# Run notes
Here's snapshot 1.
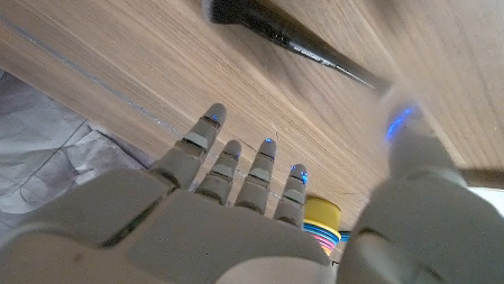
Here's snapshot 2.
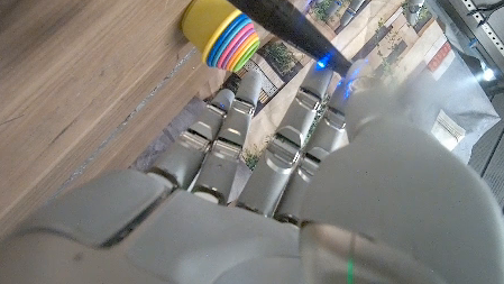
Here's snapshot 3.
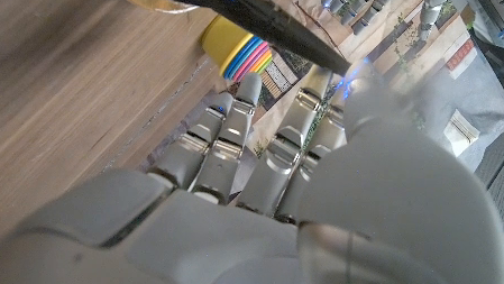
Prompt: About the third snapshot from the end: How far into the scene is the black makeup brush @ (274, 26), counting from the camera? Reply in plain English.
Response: The black makeup brush @ (274, 26) lies at roughly 17.6 centimetres from the camera.

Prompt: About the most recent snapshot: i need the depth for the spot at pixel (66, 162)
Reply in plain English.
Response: In camera coordinates, the spot at pixel (66, 162) has a depth of 28.2 centimetres.

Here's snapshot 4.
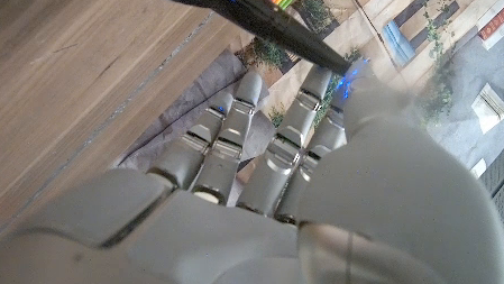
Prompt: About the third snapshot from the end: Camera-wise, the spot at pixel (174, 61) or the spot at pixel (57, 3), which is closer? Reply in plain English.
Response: When the spot at pixel (174, 61) and the spot at pixel (57, 3) are compared by distance to the camera, the closer is the spot at pixel (57, 3).

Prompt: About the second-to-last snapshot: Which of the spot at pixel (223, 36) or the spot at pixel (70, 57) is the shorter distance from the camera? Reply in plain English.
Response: Weighing the spot at pixel (223, 36) against the spot at pixel (70, 57) for camera distance, the nearer is the spot at pixel (70, 57).

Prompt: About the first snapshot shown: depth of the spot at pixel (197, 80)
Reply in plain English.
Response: Along the camera's viewing axis, the spot at pixel (197, 80) is 28.9 centimetres out.

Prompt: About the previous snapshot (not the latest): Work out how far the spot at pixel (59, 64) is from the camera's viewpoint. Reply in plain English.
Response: The distance from the camera to the spot at pixel (59, 64) is 16.3 centimetres.

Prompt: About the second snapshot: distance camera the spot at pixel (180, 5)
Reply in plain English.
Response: The spot at pixel (180, 5) sits 28.0 centimetres from the camera.

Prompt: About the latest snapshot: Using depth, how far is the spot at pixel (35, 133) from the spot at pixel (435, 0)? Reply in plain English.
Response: As the crow flies, the spot at pixel (35, 133) to the spot at pixel (435, 0) is 98.6 centimetres.

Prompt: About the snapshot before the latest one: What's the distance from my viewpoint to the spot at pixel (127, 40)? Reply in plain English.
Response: From the lens, the spot at pixel (127, 40) is about 20.2 centimetres away.

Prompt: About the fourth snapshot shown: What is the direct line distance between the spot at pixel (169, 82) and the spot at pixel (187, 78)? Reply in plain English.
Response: In the real scene, the spot at pixel (169, 82) and the spot at pixel (187, 78) are separated by 8.9 centimetres, point to point.

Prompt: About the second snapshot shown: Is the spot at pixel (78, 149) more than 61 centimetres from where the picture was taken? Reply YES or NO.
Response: NO

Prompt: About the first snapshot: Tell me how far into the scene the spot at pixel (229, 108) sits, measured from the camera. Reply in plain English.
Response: From where the picture was taken, the spot at pixel (229, 108) is about 31.3 centimetres away.

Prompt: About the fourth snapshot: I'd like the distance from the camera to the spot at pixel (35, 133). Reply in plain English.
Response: Relative to the camera, the spot at pixel (35, 133) sits at a depth of 26.8 centimetres.

